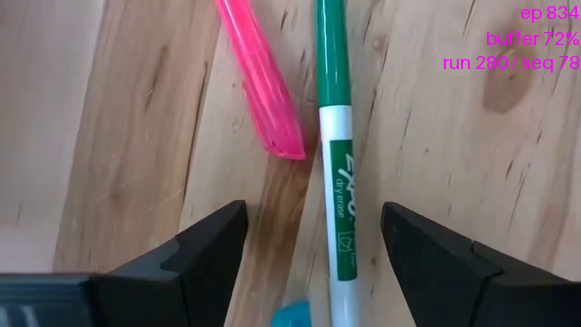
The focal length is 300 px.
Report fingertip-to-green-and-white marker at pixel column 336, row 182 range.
18 mm
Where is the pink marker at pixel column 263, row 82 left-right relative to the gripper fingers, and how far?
left 20 mm
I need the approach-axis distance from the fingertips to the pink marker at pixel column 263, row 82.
9 mm
